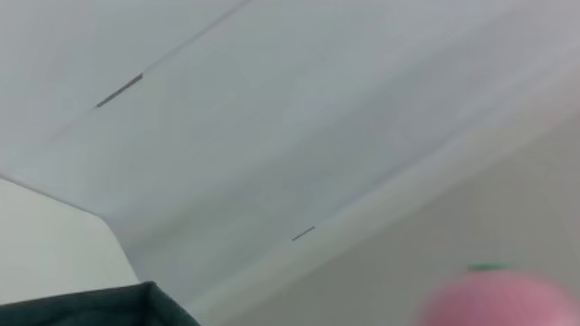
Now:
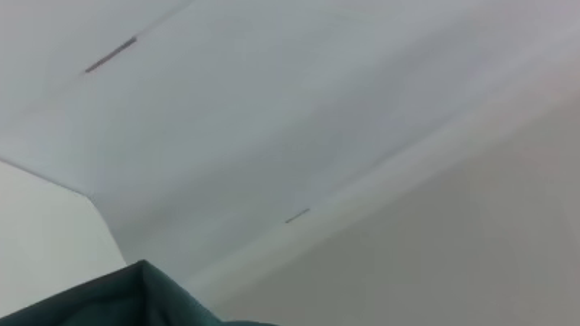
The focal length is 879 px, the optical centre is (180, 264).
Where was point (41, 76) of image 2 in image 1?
[57, 110]
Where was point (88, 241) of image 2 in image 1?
[101, 257]
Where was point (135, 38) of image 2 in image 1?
[142, 74]
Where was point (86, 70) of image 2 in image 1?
[97, 104]
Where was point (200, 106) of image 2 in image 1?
[203, 134]
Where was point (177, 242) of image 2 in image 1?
[186, 259]
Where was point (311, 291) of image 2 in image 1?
[318, 306]
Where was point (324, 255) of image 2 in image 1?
[330, 272]
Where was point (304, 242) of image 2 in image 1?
[310, 259]
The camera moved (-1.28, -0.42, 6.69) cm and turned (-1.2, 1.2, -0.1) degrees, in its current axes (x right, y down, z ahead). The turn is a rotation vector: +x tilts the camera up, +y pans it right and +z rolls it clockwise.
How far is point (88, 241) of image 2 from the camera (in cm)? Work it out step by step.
Match in image 1: (101, 257)
Lens distortion: small
Corrected for the turn = (101, 257) rotated by (1.2, -1.2, 0.1) degrees = (82, 238)
Disparity in x = 82 - 88 = -6 px, too small to triangulate
Depth by eye: about 77.6 cm
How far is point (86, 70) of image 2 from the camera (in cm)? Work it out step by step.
Match in image 1: (97, 104)
Lens distortion: small
Corrected for the turn = (97, 104) rotated by (1.2, -1.2, 0.1) degrees = (78, 84)
Disparity in y = 84 - 70 = 14 px
Pixels from centre = 84 - 264 = -180 px
Depth = (focal length * move down - pixels from centre * move ahead) / disparity = (879 * (-0.42) - (-180) * 6.69) / 14 = (-369.18 - (-1204.2)) / 14 = 835.02 / 14 = 59.6 cm
